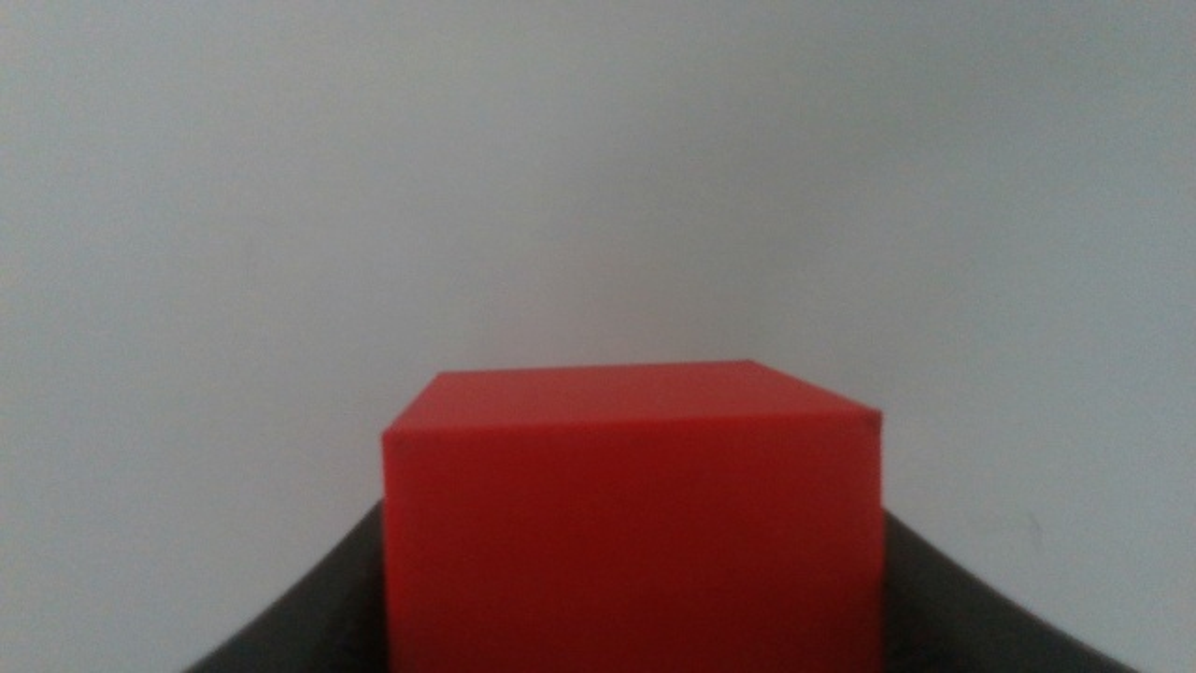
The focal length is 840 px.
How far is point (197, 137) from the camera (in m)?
0.167
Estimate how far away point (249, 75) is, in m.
0.167
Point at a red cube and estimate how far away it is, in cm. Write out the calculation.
Position in the image: (634, 515)
Edges: (384, 516), (882, 516)
Span in the image = 882 - 384 = 498 px
True span: about 5.6 cm
Distance from the camera = focal length * true span / span in the image = 840 * 5.6 / 498 = 9.4 cm
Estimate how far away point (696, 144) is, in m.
0.174
